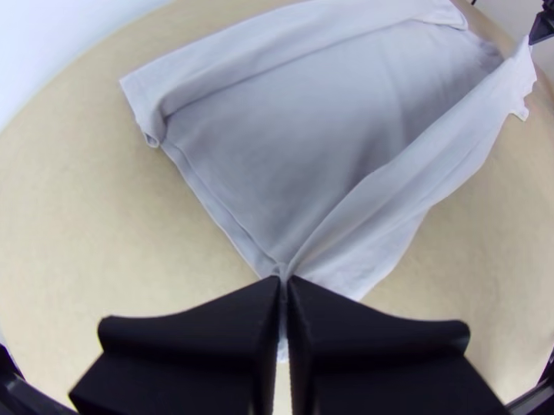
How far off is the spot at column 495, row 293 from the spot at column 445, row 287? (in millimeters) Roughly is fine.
72

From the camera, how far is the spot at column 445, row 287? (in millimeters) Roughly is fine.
188

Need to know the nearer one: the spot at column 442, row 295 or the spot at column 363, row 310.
spot at column 363, row 310

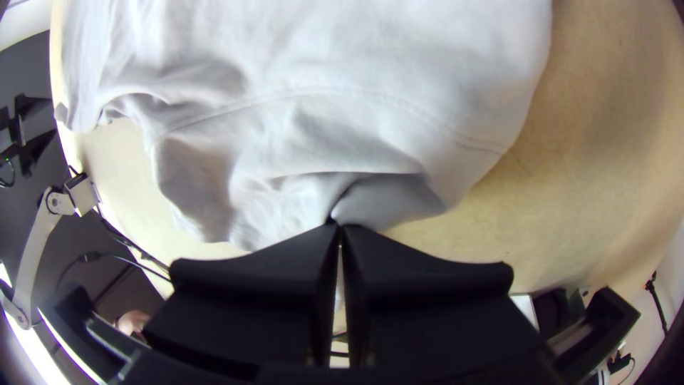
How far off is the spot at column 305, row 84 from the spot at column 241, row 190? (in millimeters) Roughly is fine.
70

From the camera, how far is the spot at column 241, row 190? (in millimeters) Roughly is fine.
129

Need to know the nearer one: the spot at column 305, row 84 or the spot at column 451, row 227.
spot at column 305, row 84

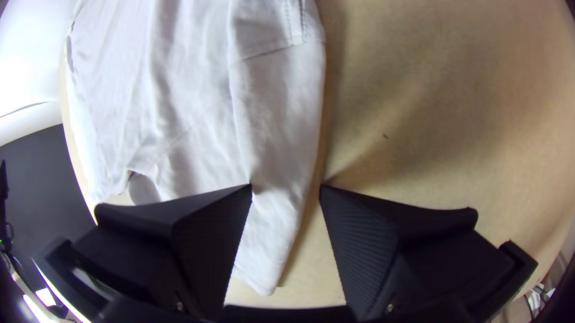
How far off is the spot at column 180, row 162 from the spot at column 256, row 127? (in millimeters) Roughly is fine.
87

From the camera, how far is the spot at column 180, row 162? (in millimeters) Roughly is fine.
147

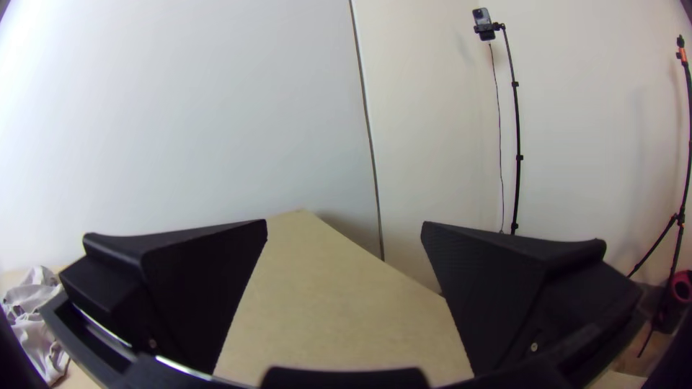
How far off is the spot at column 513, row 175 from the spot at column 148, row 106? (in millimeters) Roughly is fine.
1372

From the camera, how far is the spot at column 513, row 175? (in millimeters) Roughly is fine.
974

